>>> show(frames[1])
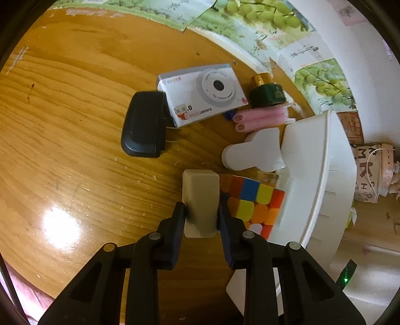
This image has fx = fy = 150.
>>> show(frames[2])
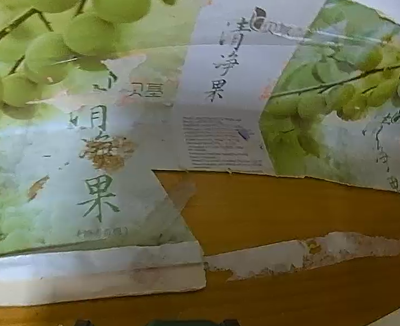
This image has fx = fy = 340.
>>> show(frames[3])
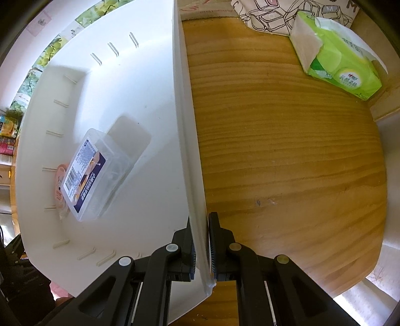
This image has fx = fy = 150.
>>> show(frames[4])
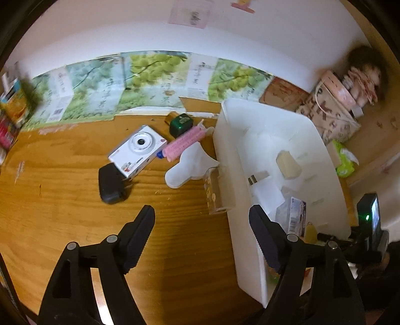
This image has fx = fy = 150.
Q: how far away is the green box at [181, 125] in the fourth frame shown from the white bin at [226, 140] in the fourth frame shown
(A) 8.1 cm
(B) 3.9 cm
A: A
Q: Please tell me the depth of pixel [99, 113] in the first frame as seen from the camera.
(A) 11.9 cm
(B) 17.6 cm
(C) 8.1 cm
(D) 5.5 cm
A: A
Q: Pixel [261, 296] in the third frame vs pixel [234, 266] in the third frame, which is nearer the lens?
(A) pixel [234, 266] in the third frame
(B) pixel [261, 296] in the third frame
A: B
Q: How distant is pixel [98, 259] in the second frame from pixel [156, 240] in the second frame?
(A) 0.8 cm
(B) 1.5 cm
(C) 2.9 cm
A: C
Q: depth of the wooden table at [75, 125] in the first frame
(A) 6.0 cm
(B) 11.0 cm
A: B
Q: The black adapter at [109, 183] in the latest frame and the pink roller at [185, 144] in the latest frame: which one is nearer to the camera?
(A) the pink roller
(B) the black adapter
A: B
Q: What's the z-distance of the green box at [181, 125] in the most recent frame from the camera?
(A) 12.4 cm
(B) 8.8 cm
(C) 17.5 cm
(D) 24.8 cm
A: D
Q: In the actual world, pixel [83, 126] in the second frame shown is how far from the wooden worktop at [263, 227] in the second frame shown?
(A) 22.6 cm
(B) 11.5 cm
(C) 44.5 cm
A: B
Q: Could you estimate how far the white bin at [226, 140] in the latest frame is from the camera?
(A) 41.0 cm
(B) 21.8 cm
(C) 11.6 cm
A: B
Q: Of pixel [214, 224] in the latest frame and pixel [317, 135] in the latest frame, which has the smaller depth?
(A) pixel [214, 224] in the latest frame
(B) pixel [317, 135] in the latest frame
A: A
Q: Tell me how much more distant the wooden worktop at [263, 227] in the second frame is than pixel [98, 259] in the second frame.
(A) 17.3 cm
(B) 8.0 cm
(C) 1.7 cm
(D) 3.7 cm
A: D
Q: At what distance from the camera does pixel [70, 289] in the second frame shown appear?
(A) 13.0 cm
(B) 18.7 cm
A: A
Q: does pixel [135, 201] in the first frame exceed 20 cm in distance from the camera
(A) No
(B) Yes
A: A
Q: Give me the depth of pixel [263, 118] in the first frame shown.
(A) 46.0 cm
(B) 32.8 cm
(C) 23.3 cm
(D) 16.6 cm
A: D
